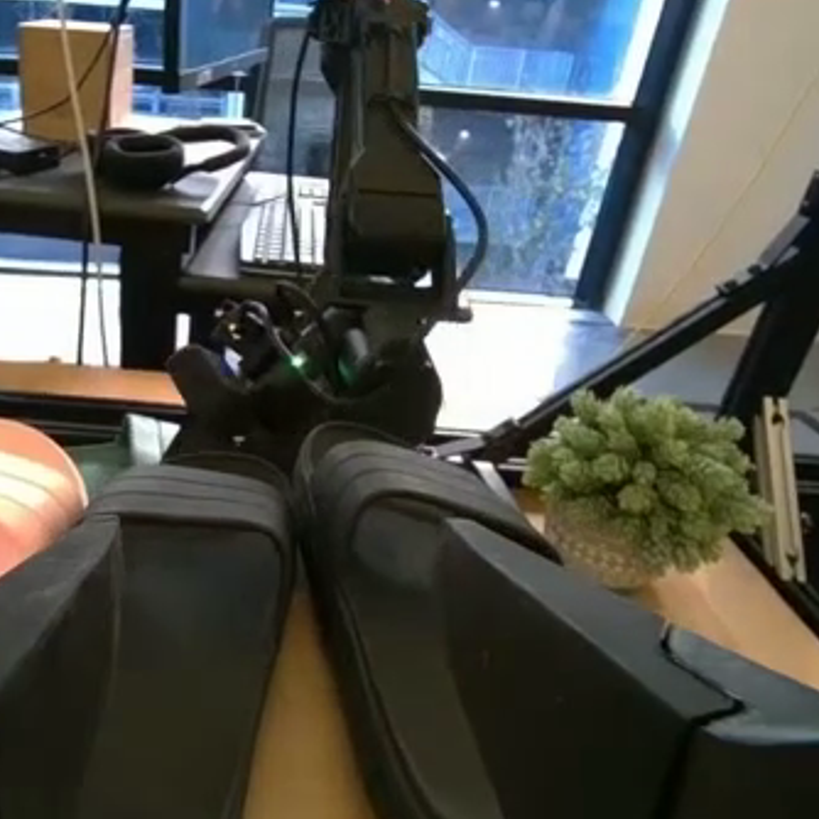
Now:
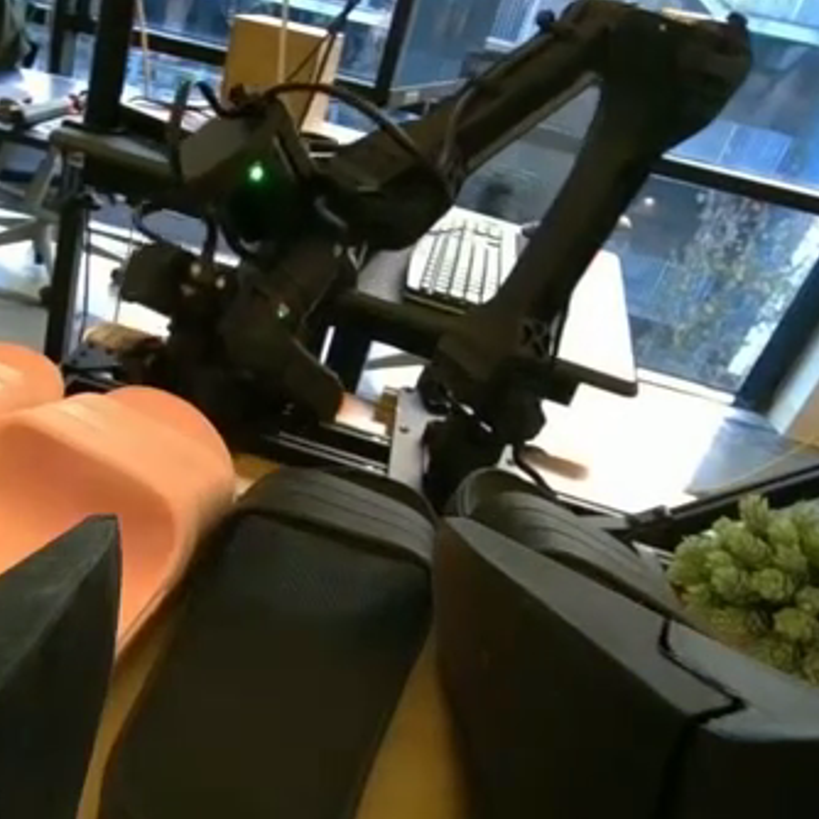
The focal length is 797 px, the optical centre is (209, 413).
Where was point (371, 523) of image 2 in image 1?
[214, 505]
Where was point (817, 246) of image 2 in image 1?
[613, 149]
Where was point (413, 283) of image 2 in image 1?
[246, 255]
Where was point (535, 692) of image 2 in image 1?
on the gripper
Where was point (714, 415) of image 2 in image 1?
[559, 320]
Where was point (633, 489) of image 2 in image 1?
[485, 407]
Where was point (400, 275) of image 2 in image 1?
[234, 251]
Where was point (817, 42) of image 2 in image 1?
out of view
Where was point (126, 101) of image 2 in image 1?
out of view
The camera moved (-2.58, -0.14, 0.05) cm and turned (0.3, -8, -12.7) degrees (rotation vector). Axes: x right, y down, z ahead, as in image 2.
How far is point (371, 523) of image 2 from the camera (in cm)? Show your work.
Match in image 1: (214, 505)
Lens distortion: small
Without the rotation = (214, 505) rotated by (-0.3, 8, 12.7) degrees = (304, 521)
Parallax in x = 304 - 371 = -67 px
Pixels from centre = 304 - 209 = 95 px
Depth = (focal length * move right - pixels from centre * move ahead) / parallax = (797 * (-2.58) - 95 * 0.05) / (-67) = (-2056.26 - 4.75) / (-67) = -2061.01 / (-67) = 30.8 cm
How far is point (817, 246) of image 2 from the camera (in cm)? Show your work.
Match in image 1: (613, 149)
Lens distortion: too large to triangulate
Depth ≈ 306.8 cm
